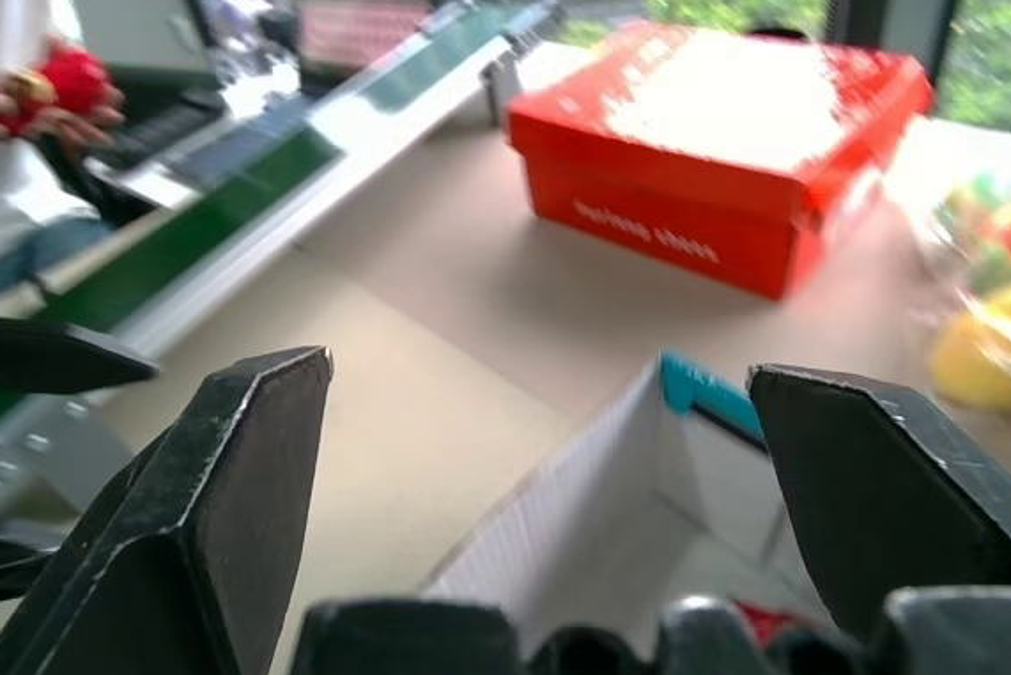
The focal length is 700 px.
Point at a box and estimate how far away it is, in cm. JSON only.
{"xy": [717, 153], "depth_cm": 37.6}
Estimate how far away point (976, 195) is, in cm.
36.1
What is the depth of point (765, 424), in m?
0.101
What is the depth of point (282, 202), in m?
0.457
